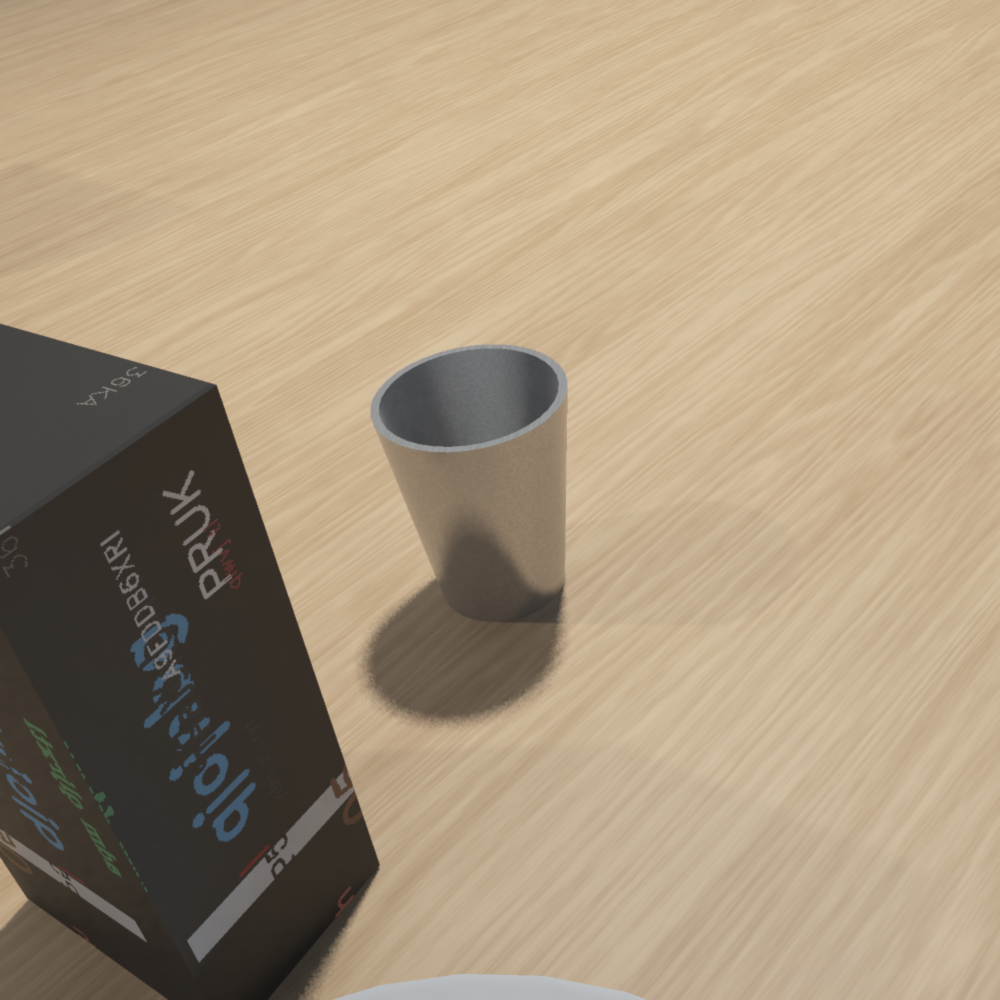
* **closer to camera (the cup near (486, 488) vs pixel (227, 686)):** pixel (227, 686)
* **front-most of pixel (11, 533), pixel (405, 433):** pixel (11, 533)
* **pixel (231, 318) distance from pixel (405, 433):** 11.3 inches
* **closer to camera (pixel (490, 347) vs pixel (255, 669)):** pixel (255, 669)
* **pixel (231, 318) distance from lens:** 26.3 inches
* **range to pixel (80, 554):** 9.0 inches
